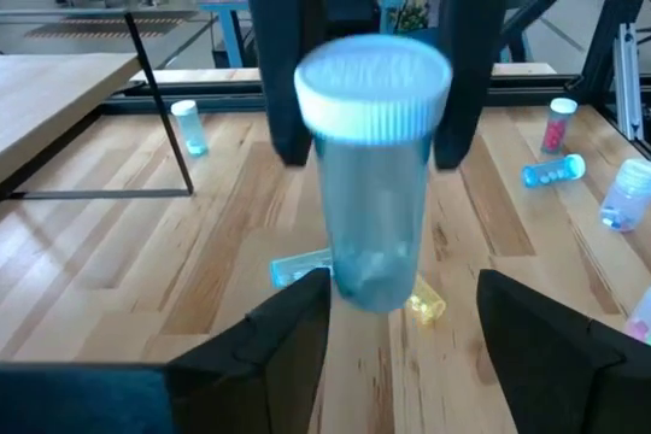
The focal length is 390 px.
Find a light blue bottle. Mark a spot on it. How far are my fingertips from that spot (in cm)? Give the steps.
Where the fingertips would meet: pixel (412, 288), depth ~ 11.0 cm
Light blue bottle: pixel (185, 107), depth ~ 44.6 cm
Ahead = object depth - fingertip depth = 44.6 - 11.0 = 33.6 cm
Right of the fingertips ~ -23.0 cm
Down from the fingertips ~ -14.8 cm
Straight-line distance = sqrt(ahead**2 + right**2 + down**2) = sqrt(33.6**2 + (-23.0)**2 + (-14.8)**2) = 43.3 cm
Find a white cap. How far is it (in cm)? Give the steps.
Position in the image: (364, 98)
Edge pixels: (297, 89), (447, 89)
Size in pixels = 447 - 297 = 150 px
Real size ~ 3.2 cm
Depth = focal length * real size / size in pixels = 390 * 3.2 / 150 = 8.3 cm
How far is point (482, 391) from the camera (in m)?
0.251
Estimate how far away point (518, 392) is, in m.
0.084
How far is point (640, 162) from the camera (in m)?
0.337
